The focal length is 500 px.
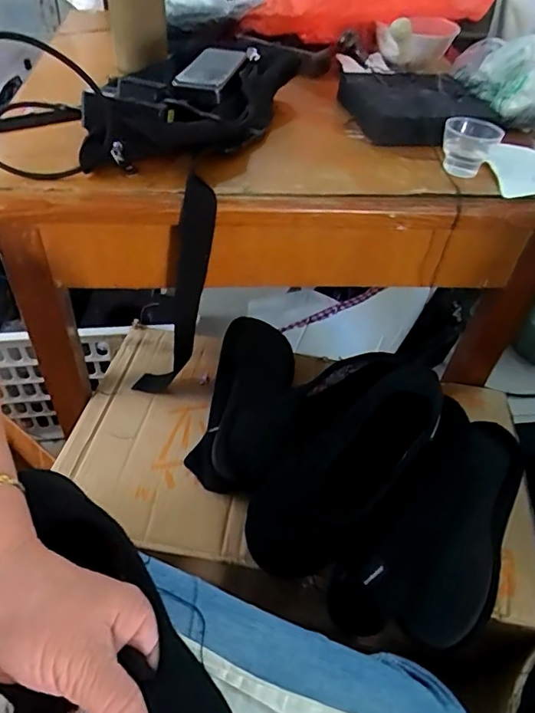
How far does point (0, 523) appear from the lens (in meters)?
0.256

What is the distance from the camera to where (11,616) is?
0.760 feet

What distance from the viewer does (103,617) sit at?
24.8 cm

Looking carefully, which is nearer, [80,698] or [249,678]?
[80,698]

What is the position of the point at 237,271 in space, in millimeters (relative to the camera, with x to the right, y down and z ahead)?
(-32, -90, 532)

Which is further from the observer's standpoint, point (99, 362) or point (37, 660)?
point (99, 362)

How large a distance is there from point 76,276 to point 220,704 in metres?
0.400

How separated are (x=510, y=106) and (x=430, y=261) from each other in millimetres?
229

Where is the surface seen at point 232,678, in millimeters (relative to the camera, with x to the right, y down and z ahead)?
(-21, 193, 301)

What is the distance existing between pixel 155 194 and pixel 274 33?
423 millimetres

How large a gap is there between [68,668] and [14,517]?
0.081 meters

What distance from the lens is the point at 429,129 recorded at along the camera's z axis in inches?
20.80

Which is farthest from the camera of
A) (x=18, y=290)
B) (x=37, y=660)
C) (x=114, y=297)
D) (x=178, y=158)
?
(x=114, y=297)

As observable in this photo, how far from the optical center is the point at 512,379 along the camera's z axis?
3.755 ft

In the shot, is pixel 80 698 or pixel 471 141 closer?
pixel 80 698

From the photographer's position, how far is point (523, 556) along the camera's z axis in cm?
53.3

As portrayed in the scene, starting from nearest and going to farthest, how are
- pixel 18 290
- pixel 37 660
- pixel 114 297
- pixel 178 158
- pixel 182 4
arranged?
pixel 37 660 → pixel 178 158 → pixel 18 290 → pixel 182 4 → pixel 114 297

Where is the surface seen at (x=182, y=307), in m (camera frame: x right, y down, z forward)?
(-0.091, -0.053, 0.540)

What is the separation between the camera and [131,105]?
1.501 feet

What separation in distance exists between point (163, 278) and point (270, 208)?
13.6 centimetres

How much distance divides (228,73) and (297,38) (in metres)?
0.232

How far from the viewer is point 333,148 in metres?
0.538

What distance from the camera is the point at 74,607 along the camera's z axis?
242 mm
